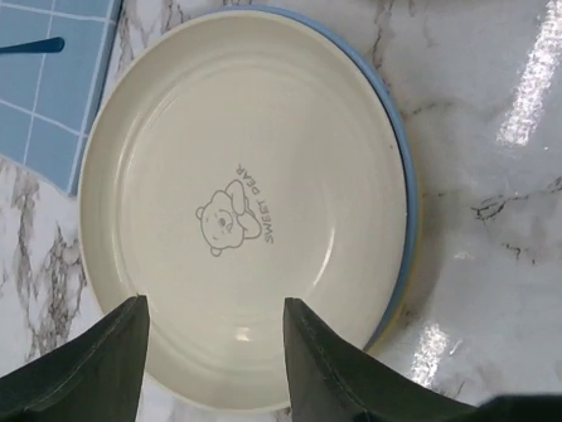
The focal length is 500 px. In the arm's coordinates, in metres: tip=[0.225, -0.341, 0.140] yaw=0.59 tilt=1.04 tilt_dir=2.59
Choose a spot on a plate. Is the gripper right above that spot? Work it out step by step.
Plate: pixel (242, 184)
Going straight down, the gripper lands at: (355, 291)
Offset right in the picture ≈ -0.061 m
Offset up in the picture ≈ 0.056 m
Picture right, in the arm's axes = (cos(yaw), sin(yaw)) = (cos(0.59), sin(0.59)) = (0.831, 0.556)
Picture up, in the arm's axes = (-sin(yaw), cos(yaw)) = (-0.556, 0.831)
Move = offset right × picture right + offset up × picture up = -0.061 × (0.831, 0.556) + 0.056 × (-0.556, 0.831) = (-0.082, 0.013) m
Target = tip + move = (0.225, -0.341) + (-0.082, 0.013) = (0.143, -0.328) m
Distance to move = √((-0.082)² + 0.013²) = 0.083 m
Lined up (within 0.02 m)? 0.083 ≥ 0.02, so no
